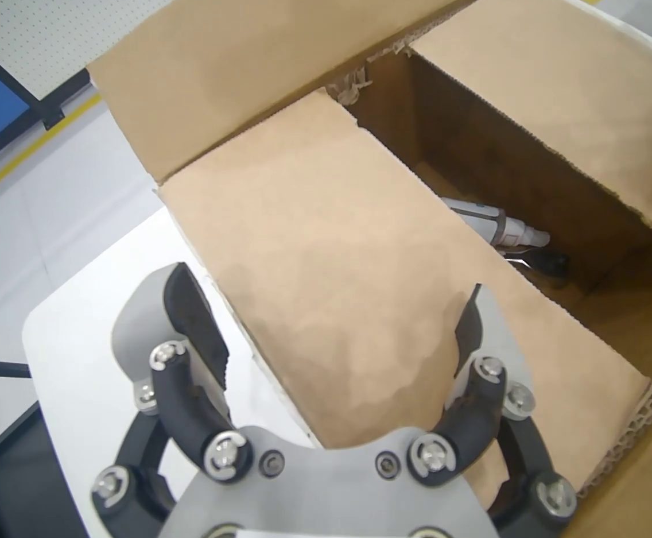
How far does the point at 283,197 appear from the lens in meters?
0.140

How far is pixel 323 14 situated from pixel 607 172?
0.641 ft

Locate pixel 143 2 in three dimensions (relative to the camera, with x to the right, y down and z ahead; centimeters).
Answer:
(-105.1, -152.7, 144.9)

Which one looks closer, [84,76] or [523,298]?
[523,298]

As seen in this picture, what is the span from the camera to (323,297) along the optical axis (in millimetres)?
121

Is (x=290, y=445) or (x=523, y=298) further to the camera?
(x=523, y=298)

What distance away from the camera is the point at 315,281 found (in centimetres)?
12.4

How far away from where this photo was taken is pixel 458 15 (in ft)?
0.587

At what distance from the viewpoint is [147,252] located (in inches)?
13.22

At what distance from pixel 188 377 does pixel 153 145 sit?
5.99 inches

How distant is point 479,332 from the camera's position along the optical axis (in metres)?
0.096

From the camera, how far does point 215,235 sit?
0.139 meters

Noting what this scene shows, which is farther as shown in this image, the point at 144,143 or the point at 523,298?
the point at 144,143

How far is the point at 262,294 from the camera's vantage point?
0.125 meters

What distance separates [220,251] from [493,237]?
0.223 meters

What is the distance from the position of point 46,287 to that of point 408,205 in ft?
5.367

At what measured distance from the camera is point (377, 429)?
10.3 centimetres

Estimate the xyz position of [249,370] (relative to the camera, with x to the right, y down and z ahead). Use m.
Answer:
(-0.077, 0.102, 0.273)

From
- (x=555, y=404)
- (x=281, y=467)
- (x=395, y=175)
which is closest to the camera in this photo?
(x=281, y=467)

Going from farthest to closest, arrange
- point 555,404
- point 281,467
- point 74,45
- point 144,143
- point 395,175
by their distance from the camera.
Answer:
1. point 74,45
2. point 144,143
3. point 395,175
4. point 555,404
5. point 281,467

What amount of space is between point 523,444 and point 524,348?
1.85 inches

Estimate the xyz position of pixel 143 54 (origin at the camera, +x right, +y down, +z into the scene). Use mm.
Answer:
(-123, -144, 176)

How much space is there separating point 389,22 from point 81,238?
1.559m
